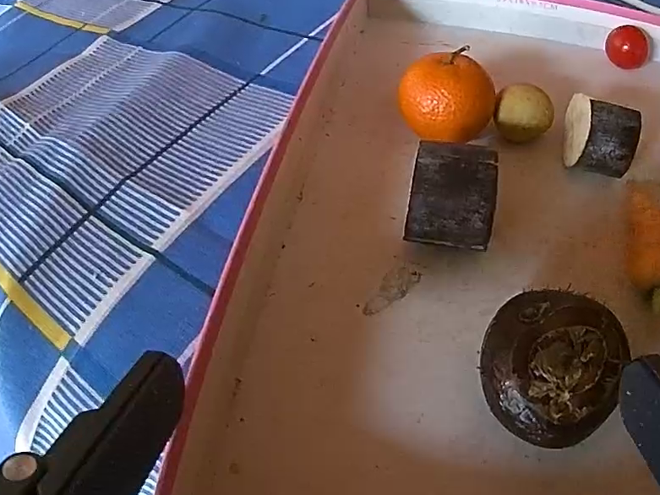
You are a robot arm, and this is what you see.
Query: Please say whether the small yellowish fruit at pixel x=526, y=115 appears left or right of the red cherry tomato at pixel x=629, y=46 in the photo.
Result: left
Query: Quick check: is the small yellowish fruit at pixel x=526, y=115 narrow enough for fingers that open to 1 cm?
Result: no
Query: which way does the orange at pixel x=446, y=92 need to move to get to the red cherry tomato at pixel x=629, y=46? left or right?
Result: right
